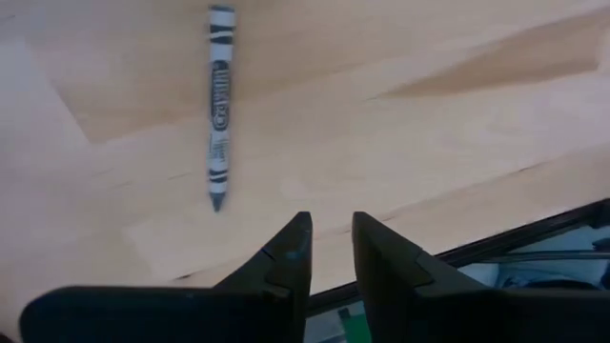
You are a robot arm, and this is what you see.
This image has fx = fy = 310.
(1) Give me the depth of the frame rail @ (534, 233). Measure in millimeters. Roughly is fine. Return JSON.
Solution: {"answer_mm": 217}
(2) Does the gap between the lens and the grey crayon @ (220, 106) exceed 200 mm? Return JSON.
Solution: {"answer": false}
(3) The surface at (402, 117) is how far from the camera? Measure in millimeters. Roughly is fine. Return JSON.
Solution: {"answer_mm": 152}
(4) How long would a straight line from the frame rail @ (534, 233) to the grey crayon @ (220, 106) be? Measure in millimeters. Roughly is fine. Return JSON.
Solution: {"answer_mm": 228}
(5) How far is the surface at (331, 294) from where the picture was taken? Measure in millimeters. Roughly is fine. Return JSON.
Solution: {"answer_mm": 209}
